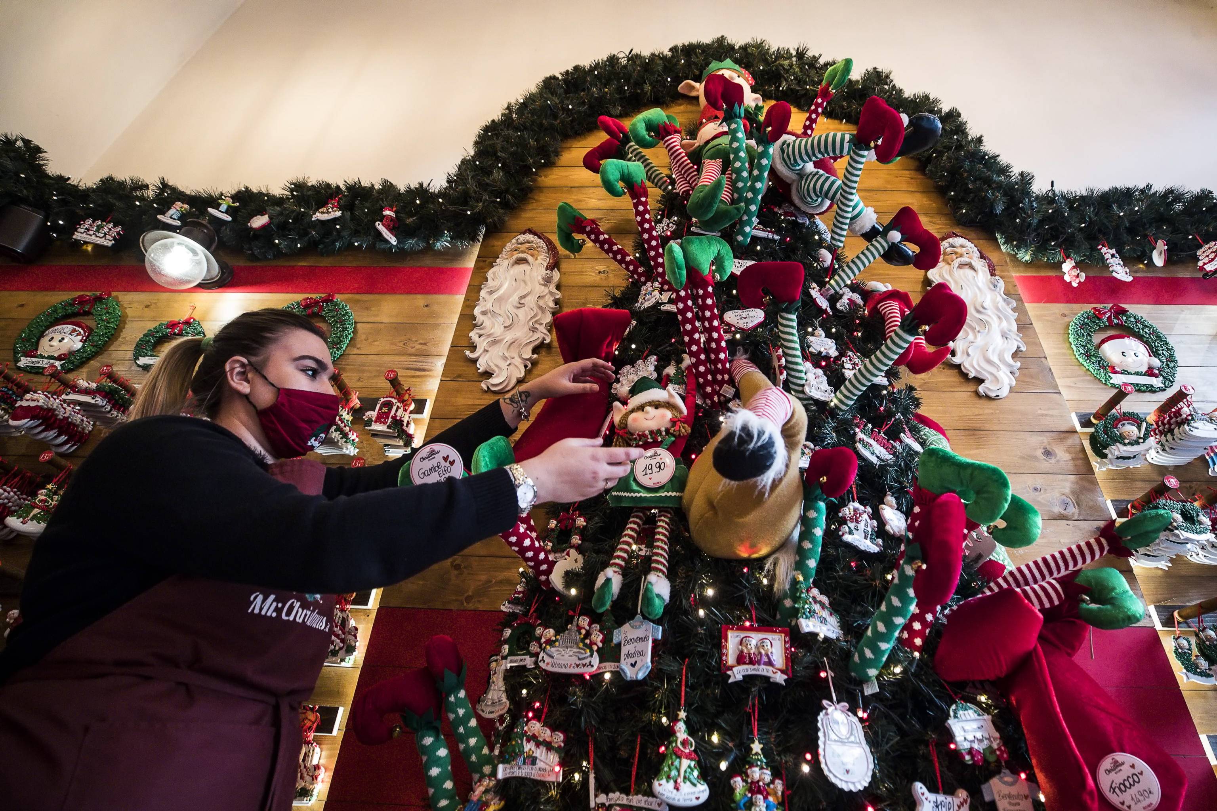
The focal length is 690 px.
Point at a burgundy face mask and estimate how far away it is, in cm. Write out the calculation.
Location: (296, 418)
Edge pixels: (262, 425), (337, 412)
Size in the image = √((337 − 262)² + (425 − 412)²) = 76 px
True size ≈ 10.8 cm
Distance = focal length × true size / size in the image = 690 × 10.8 / 76 = 98.1 cm
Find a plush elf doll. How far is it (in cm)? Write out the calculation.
Location: (647, 486)
Edge pixels: (643, 613), (657, 384)
Size in the image = √((657 − 643)² + (613 − 384)²) = 229 px
True size ≈ 37.3 cm
Distance = focal length × true size / size in the image = 690 × 37.3 / 229 = 112.4 cm
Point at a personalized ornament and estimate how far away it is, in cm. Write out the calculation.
Location: (844, 747)
Edge pixels: (830, 682), (857, 791)
Size in the image = √((857 − 830)² + (791 − 682)²) = 112 px
True size ≈ 15.0 cm
Distance = focal length × true size / size in the image = 690 × 15.0 / 112 = 92.4 cm
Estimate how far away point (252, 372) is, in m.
0.980
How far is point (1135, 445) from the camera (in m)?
1.490
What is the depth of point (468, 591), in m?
1.481
